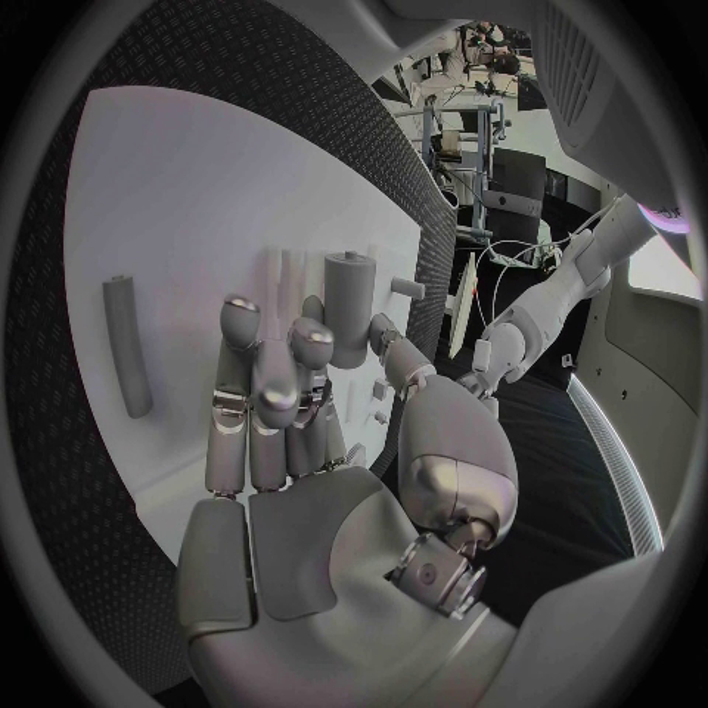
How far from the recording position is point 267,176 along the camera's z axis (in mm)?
96

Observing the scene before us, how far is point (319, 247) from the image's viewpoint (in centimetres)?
14.3

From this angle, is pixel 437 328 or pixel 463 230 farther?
pixel 463 230

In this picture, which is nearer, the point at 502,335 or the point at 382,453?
the point at 502,335

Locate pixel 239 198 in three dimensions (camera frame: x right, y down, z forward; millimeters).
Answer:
(-61, -69, 87)

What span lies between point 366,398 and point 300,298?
170mm

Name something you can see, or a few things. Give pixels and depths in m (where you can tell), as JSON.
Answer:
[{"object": "grey cylinder", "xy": [350, 303], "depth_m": 0.118}, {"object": "grey rod", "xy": [129, 347]}]

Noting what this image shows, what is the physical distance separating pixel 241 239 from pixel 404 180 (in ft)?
0.784

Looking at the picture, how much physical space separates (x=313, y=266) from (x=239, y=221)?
2.45 inches

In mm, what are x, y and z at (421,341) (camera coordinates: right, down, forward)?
(175, -21, 460)

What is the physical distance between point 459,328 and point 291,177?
1390mm

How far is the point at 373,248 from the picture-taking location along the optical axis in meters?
0.195

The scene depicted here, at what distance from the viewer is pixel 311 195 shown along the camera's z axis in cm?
12.4

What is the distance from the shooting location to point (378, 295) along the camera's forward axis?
0.219 meters

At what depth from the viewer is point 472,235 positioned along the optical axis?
37.26 inches

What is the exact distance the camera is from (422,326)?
440 mm

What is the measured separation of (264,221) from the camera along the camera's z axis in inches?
4.09

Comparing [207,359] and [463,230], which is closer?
[207,359]
